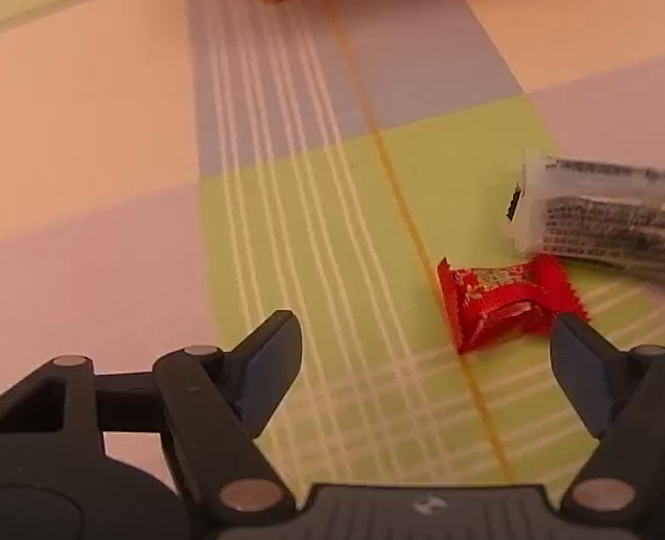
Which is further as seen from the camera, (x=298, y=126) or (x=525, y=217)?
(x=298, y=126)

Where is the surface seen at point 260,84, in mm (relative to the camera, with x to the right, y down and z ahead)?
(-35, -84, 268)

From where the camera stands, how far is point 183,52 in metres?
0.286

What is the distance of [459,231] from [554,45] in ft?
0.401

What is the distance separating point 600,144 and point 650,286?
0.230 ft

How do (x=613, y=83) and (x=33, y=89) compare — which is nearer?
(x=613, y=83)

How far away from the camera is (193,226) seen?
0.232 metres

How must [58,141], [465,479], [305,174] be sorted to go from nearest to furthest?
[465,479] < [305,174] < [58,141]

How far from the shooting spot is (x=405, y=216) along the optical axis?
225mm

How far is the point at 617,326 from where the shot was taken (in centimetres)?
19.1

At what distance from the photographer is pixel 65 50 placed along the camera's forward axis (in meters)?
0.300

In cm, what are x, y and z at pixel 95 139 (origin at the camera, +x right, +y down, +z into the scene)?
(-11.2, -5.6, 26.1)

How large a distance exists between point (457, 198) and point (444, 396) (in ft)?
0.259

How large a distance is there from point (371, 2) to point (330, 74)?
59 mm

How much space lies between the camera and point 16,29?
0.317m

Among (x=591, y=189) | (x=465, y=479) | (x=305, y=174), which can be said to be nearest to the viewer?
(x=465, y=479)

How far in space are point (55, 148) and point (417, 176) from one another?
0.170 m

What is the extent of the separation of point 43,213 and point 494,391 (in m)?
0.197

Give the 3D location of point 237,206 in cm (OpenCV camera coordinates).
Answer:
(-3.8, -2.4, 23.4)

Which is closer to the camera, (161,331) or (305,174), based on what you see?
(161,331)

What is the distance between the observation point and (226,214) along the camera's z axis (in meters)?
0.233

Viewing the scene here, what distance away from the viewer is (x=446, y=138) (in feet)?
0.792

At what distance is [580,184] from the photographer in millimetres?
198
